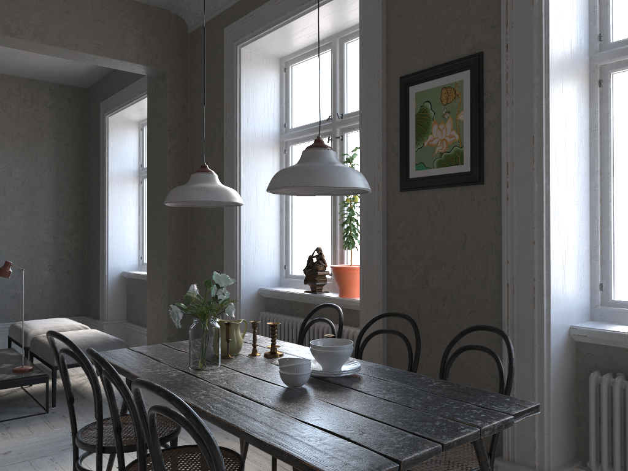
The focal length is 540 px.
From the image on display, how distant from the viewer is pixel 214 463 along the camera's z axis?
133cm

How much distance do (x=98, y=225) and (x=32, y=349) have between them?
8.00ft

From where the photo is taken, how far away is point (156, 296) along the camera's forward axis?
4.93m

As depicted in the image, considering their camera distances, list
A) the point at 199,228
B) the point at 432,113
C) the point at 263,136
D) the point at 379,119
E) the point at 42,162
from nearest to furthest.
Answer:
the point at 432,113
the point at 379,119
the point at 263,136
the point at 199,228
the point at 42,162

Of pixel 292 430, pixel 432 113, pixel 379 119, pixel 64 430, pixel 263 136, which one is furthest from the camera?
pixel 263 136

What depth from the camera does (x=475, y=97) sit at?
2.54 m

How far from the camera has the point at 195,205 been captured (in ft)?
9.21

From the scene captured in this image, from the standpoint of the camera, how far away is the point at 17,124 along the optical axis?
6673 mm

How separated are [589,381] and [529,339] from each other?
287 millimetres

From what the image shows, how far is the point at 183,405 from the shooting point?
1328mm

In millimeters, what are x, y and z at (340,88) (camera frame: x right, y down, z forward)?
(19, -1062, 3909)

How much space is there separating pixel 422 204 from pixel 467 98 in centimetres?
57

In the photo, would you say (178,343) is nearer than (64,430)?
Yes

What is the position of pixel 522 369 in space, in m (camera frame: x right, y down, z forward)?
(0.80, 0.58, 2.34)

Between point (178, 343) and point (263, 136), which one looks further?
point (263, 136)

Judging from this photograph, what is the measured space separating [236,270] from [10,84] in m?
4.55

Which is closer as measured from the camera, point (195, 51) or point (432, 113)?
point (432, 113)

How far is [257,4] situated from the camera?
403 centimetres

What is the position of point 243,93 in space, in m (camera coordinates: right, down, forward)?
(-0.73, -1.10, 4.20)

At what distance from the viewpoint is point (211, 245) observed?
4550mm

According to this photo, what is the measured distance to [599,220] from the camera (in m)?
2.50

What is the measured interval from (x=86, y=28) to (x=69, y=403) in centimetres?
319

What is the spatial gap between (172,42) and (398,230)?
308 cm
